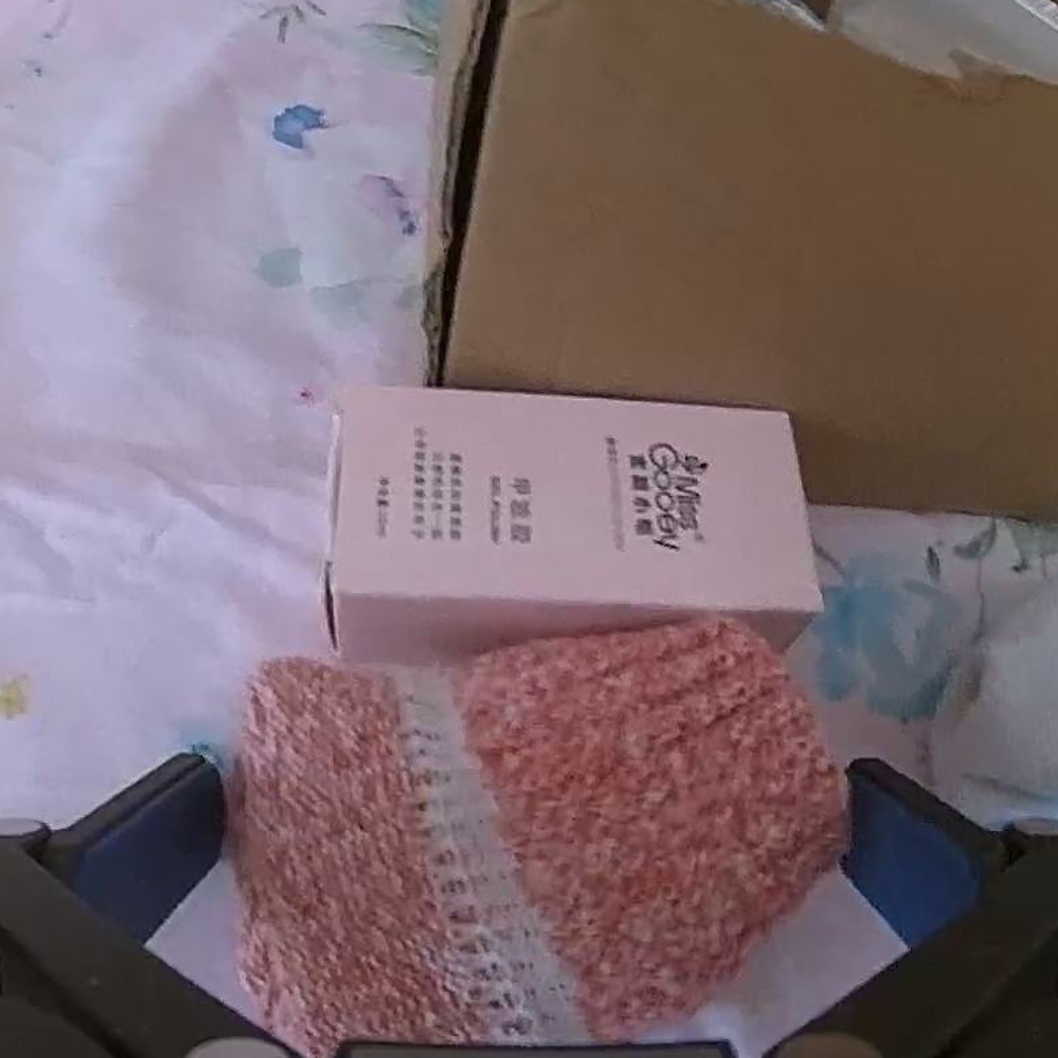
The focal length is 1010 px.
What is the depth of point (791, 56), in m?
0.115
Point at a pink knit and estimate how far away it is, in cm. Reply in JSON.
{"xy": [556, 837], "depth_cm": 12.2}
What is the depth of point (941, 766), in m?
0.168
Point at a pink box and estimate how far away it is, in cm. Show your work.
Pixel: (480, 519)
Edges: (330, 525), (808, 525)
Size in the image = 808 - 330 = 478 px
Real size ≈ 7.9 cm
Depth = focal length · real size / size in the image = 1010 · 7.9 / 478 = 16.7 cm
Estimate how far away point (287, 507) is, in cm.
18.5
